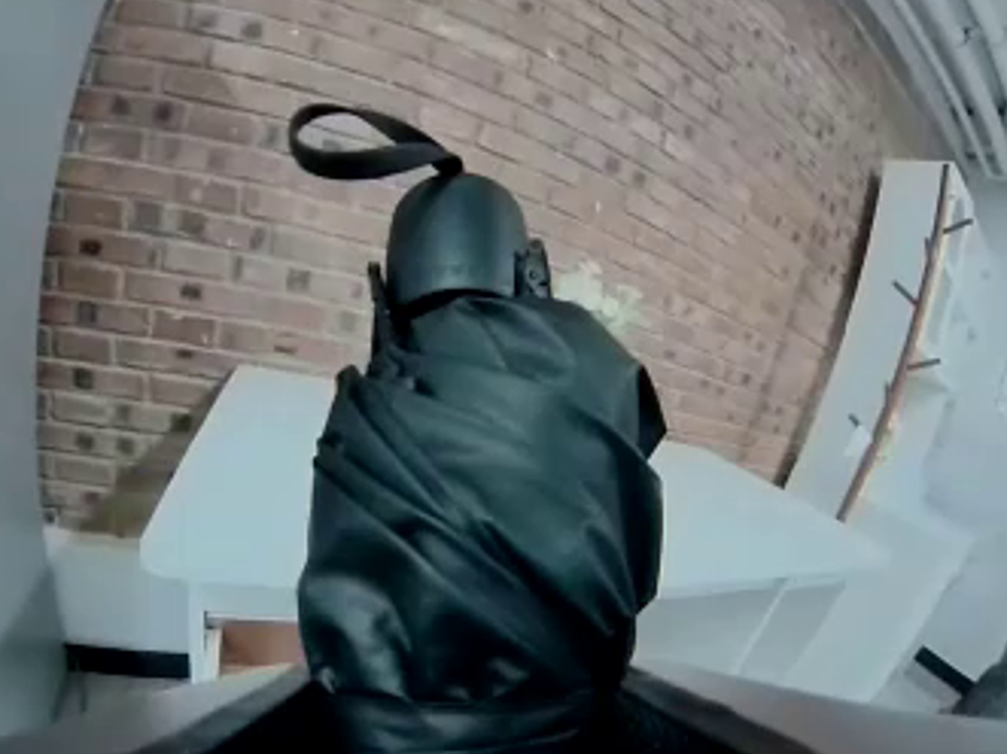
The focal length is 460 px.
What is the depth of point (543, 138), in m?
0.798
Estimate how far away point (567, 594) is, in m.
0.068
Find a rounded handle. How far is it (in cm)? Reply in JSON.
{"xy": [460, 244], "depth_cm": 9.9}
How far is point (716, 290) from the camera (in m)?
1.081
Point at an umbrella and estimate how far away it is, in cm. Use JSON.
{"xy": [479, 530], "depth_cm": 6.8}
